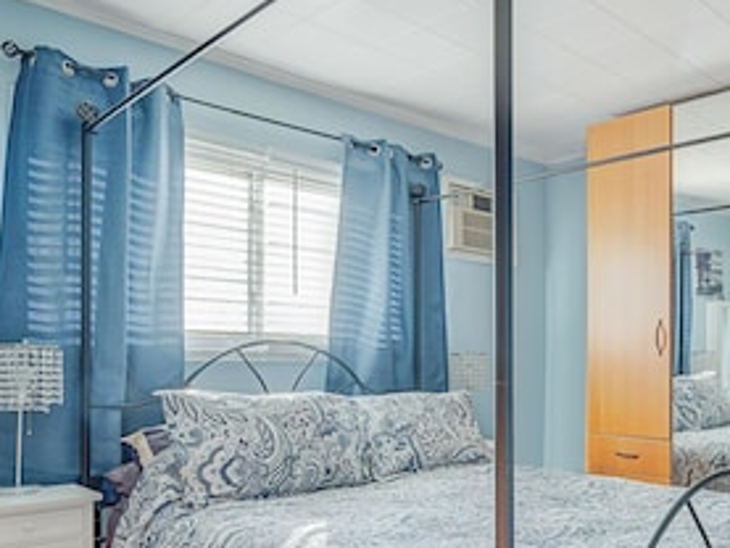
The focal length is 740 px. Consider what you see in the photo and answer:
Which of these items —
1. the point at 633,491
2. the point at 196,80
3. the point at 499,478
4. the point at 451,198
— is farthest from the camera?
the point at 451,198

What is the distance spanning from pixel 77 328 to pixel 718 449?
109 inches

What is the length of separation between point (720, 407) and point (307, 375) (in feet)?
6.60

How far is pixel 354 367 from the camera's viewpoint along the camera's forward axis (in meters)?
3.78

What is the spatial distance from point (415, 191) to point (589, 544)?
8.35 ft

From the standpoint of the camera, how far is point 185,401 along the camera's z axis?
9.40 ft

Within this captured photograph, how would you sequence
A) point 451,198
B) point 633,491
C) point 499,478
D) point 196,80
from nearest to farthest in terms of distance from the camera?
1. point 499,478
2. point 633,491
3. point 196,80
4. point 451,198

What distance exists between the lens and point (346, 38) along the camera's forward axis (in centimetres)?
333

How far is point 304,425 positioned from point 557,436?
7.85 feet

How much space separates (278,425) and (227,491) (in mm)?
321

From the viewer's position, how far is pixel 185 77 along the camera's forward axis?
11.7 ft

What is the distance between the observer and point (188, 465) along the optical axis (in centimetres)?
269

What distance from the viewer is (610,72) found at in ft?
11.4

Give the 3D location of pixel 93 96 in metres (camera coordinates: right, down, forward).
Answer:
(-0.97, -0.65, 3.27)

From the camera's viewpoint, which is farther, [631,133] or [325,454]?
[631,133]

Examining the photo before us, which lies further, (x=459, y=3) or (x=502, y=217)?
(x=459, y=3)

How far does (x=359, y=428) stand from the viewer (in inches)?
122

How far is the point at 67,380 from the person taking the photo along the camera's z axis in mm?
3086

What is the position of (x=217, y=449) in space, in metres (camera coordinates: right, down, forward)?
(-0.49, 0.62, 2.72)

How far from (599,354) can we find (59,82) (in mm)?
2697

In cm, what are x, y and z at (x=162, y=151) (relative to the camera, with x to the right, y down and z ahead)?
(-77, -47, 337)

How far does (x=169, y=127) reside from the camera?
3.41 meters

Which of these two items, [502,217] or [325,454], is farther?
[325,454]
